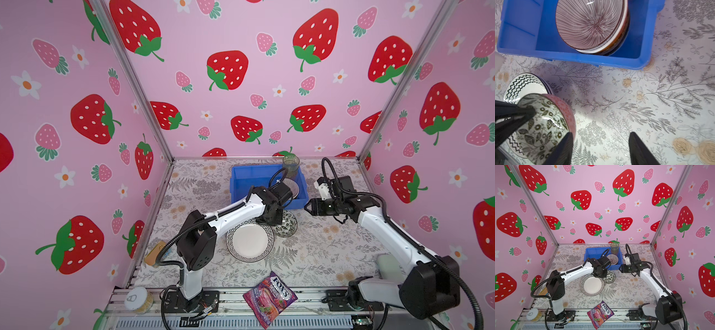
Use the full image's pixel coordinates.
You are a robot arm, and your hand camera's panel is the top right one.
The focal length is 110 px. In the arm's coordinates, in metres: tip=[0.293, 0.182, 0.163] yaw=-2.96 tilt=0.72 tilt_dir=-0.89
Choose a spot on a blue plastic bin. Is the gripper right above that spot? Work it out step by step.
Blue plastic bin: at (645, 33)
Where the gripper would land: (626, 112)
Error right in the image ≈ 0.043 m
Error up in the image ≈ 0.108 m
Image right, in the arm's axes = (cos(yaw), sin(yaw)) = (cos(-2.96), sin(-2.96)) = (-0.984, -0.181)
Image up, in the arm's axes = (-sin(yaw), cos(yaw)) = (0.181, -0.984)
Move = error right * image right + error up * image up = 0.043 * (-0.984, -0.181) + 0.108 * (0.181, -0.984) = (-0.023, -0.114) m
Goal = tip + move = (0.293, 0.182) + (-0.023, -0.114) = (0.270, 0.068) m
Length of the move = sqrt((-0.023)^2 + (-0.114)^2) = 0.116 m
Lined up (within 0.02 m)? 0.116 >= 0.02, so no
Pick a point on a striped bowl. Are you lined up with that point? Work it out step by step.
Striped bowl: at (589, 17)
Where the gripper would land: (626, 112)
Error right in the image ≈ -0.051 m
Error up in the image ≈ 0.175 m
Image right, in the arm's axes = (cos(yaw), sin(yaw)) = (cos(-2.96), sin(-2.96)) = (-0.984, -0.181)
Image up, in the arm's axes = (-sin(yaw), cos(yaw)) = (0.181, -0.984)
Move = error right * image right + error up * image up = -0.051 * (-0.984, -0.181) + 0.175 * (0.181, -0.984) = (0.082, -0.163) m
Goal = tip + move = (0.293, 0.182) + (0.082, -0.163) = (0.375, 0.019) m
Length of the move = sqrt(0.082^2 + (-0.163)^2) = 0.182 m
Lined up (within 0.02 m)? 0.182 >= 0.02, so no
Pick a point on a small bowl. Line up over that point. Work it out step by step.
Small bowl: at (541, 128)
Where the gripper would land: (626, 112)
Error right in the image ≈ -0.155 m
Error up in the image ≈ -0.026 m
Image right, in the arm's axes = (cos(yaw), sin(yaw)) = (cos(-2.96), sin(-2.96)) = (-0.984, -0.181)
Image up, in the arm's axes = (-sin(yaw), cos(yaw)) = (0.181, -0.984)
Move = error right * image right + error up * image up = -0.155 * (-0.984, -0.181) + (-0.026) * (0.181, -0.984) = (0.148, 0.054) m
Goal = tip + move = (0.293, 0.182) + (0.148, 0.054) = (0.441, 0.236) m
Length of the move = sqrt(0.148^2 + 0.054^2) = 0.158 m
Lined up already (within 0.02 m)? 0.158 >= 0.02, so no
